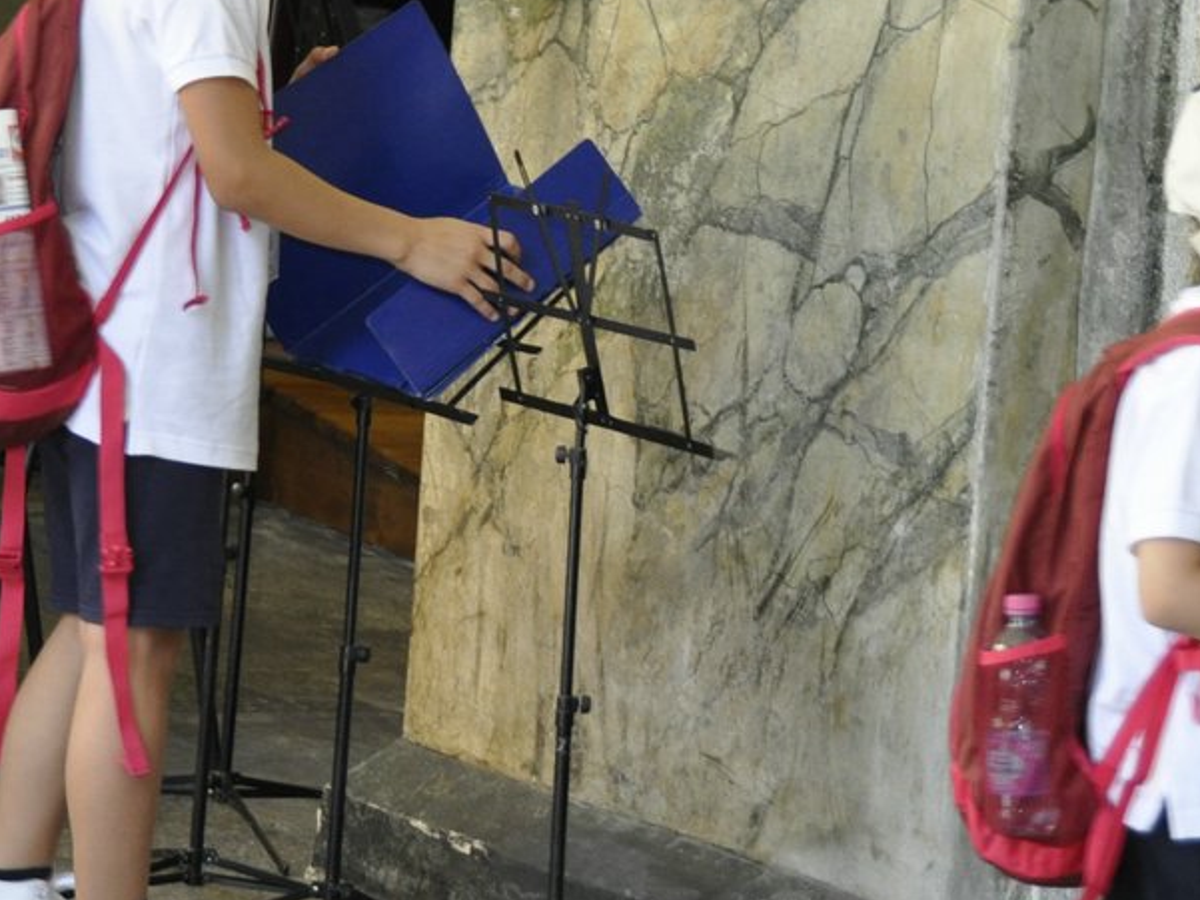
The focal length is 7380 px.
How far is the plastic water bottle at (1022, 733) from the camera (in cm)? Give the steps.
Edges: (1024, 592), (1018, 838)
Physical size ≈ 23.4 cm
Size in pixels = √((1024 - 1018)² + (838 - 592)²) = 246 px
Distance = focal length · physical size / size in pixels = 7380 · 23.4 / 246 = 702.0 cm
